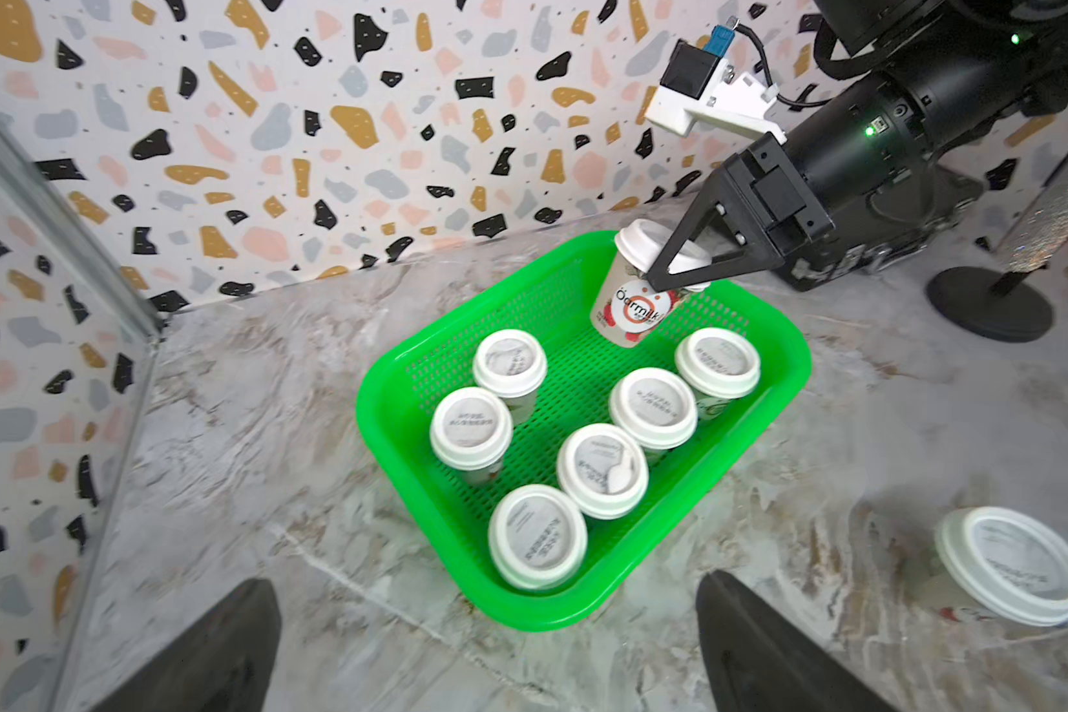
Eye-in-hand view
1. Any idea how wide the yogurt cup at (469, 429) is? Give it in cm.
Roughly 7.2 cm
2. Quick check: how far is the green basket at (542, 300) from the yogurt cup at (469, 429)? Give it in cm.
Roughly 18.6 cm
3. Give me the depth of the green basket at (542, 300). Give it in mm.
Roughly 500 mm
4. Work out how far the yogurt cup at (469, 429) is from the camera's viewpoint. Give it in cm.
Roughly 38.0 cm
